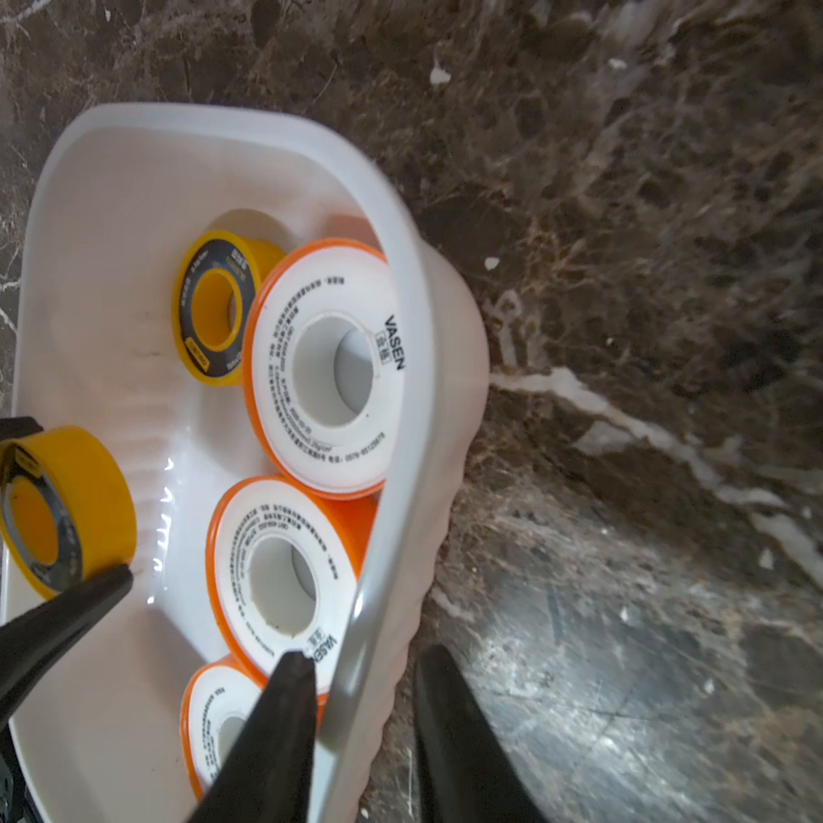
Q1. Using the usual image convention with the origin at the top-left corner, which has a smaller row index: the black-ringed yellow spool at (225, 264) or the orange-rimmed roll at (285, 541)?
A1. the black-ringed yellow spool

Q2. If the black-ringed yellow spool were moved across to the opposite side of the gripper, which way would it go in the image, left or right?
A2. right

